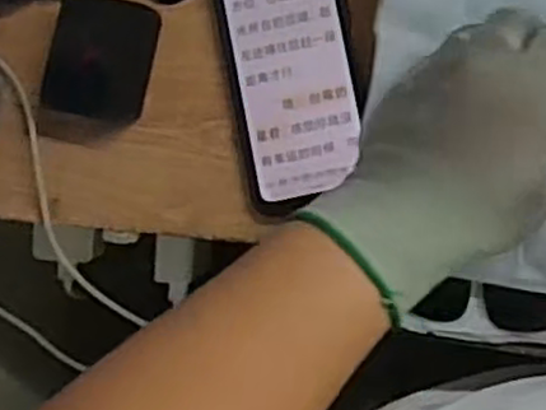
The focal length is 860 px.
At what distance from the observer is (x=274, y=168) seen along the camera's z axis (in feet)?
1.783

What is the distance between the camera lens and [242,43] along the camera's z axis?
54.3cm

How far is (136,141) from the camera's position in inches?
22.88

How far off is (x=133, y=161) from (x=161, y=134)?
0.98 inches

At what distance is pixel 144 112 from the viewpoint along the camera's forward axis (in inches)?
22.85

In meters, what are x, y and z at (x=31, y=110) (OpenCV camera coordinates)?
(-0.156, -0.064, 0.595)

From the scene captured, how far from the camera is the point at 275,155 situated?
0.543 metres

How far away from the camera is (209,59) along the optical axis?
565mm

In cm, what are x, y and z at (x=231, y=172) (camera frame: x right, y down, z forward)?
(-2.6, -2.2, 57.0)

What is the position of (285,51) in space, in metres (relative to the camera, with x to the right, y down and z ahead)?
(0.008, -0.096, 0.537)

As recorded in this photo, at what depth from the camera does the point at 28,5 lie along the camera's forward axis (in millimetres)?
595

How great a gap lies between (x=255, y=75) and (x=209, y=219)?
97 millimetres

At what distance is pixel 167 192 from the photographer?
578mm

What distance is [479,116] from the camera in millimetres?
358
